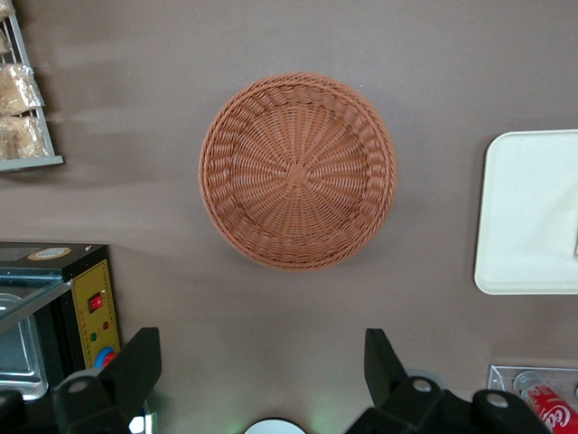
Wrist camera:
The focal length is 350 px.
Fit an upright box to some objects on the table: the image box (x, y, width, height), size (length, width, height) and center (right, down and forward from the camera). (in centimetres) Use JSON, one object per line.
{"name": "round wicker basket", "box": [200, 73, 196, 197], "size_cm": [28.3, 28.3, 6.1], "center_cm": [1.2, -6.3, 54.4]}

